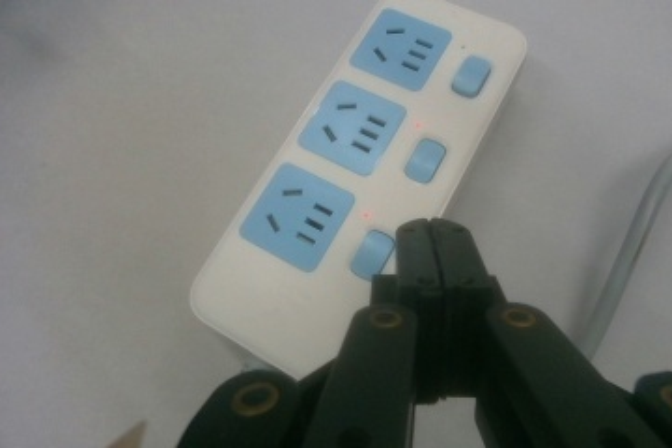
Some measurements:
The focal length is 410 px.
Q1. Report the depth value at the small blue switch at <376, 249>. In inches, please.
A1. 5.8 in

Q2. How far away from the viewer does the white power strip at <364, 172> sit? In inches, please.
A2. 6.2 in

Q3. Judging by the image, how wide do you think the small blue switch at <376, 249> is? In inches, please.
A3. 0.4 in

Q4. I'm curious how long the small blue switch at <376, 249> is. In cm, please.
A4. 1.8 cm

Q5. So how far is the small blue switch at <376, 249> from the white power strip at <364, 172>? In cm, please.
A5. 3.1 cm

